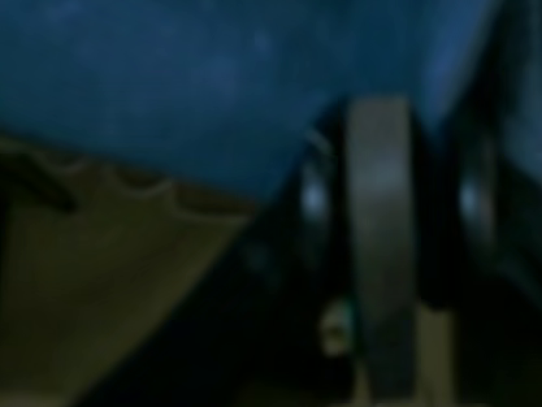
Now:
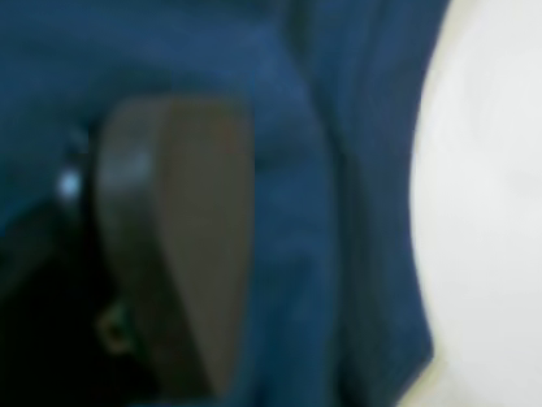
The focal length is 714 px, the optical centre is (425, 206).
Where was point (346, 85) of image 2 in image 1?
out of view
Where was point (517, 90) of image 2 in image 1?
out of view
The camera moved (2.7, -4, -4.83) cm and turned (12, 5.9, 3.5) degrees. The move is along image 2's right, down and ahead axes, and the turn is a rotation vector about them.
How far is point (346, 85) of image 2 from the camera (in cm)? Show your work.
Match in image 1: out of view, so can't triangulate
Depth by eye ≈ 20.2 cm
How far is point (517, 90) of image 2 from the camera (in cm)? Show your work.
Match in image 1: out of view, so can't triangulate
Depth by eye ≈ 22.5 cm
